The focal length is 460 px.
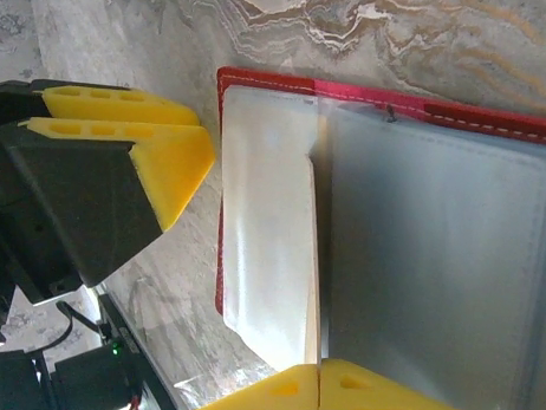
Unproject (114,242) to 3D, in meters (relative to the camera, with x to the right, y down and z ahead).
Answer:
(-0.057, 0.014, 0.171)

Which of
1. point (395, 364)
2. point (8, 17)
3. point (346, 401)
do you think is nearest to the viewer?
point (346, 401)

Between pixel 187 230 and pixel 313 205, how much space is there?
144 mm

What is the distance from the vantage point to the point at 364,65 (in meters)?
0.116

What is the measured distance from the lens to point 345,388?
78 millimetres

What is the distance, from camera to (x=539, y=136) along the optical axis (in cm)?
8.0

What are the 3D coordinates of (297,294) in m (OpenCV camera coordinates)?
(0.008, 0.028, 0.144)

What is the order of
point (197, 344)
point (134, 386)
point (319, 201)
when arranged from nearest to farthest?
point (319, 201), point (197, 344), point (134, 386)

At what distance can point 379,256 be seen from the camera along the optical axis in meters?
0.110

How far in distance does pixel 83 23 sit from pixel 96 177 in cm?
24.7

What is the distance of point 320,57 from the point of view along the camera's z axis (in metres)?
0.130

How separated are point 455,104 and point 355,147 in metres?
0.027

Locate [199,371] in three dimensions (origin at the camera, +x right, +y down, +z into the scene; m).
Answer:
(-0.046, 0.105, 0.292)

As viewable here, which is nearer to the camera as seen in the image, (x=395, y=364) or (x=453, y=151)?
(x=453, y=151)

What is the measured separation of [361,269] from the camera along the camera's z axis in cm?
11.7

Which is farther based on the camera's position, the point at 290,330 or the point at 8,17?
the point at 8,17

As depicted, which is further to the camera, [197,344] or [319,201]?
[197,344]

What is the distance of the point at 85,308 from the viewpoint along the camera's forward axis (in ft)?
2.081

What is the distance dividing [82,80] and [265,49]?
0.981 ft

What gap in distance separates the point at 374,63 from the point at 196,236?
15.7 centimetres

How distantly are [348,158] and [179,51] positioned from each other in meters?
0.129

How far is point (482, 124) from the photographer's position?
3.51 inches

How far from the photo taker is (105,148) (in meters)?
0.156
